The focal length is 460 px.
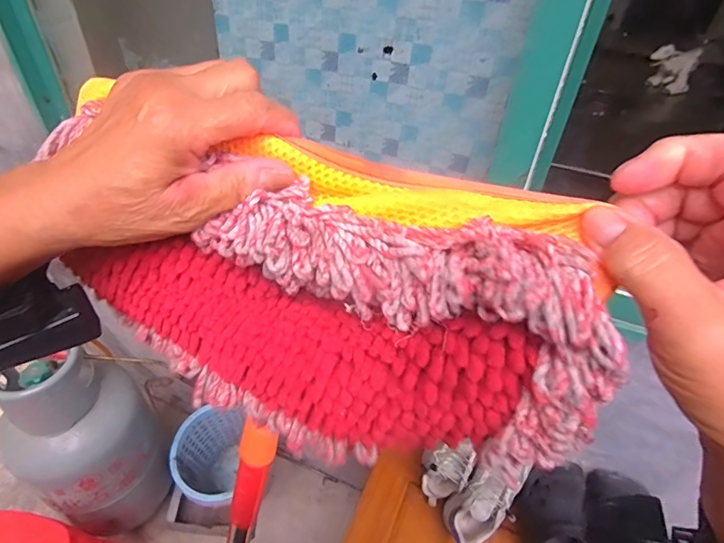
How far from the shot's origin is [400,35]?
58.9 cm

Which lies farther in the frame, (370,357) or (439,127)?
(439,127)

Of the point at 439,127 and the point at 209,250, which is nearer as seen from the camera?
the point at 209,250

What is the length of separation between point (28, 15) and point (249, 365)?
89.4 centimetres

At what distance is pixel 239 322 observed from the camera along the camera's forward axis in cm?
25.1

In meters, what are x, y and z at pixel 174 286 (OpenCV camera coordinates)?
(-0.111, 0.009, 0.257)

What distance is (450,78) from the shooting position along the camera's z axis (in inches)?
23.77

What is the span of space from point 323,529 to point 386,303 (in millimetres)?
1299

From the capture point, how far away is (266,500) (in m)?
1.297

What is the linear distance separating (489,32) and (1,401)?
0.993 metres

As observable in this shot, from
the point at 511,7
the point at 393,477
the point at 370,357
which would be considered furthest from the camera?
the point at 393,477

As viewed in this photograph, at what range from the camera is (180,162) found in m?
0.211

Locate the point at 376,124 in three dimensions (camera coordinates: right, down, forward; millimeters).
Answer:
(19, -214, 673)

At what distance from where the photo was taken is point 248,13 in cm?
63.1

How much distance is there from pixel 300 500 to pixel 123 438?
1.920 ft

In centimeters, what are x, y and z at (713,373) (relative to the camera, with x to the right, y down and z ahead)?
(11.9, 3.5, 17.0)

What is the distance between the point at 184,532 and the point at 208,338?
124.7 cm

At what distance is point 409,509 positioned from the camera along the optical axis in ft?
3.225

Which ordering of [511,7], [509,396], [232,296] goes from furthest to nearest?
1. [511,7]
2. [232,296]
3. [509,396]

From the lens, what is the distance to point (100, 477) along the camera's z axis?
93.9cm

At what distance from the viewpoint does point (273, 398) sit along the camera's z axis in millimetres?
245

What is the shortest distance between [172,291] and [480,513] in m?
0.840
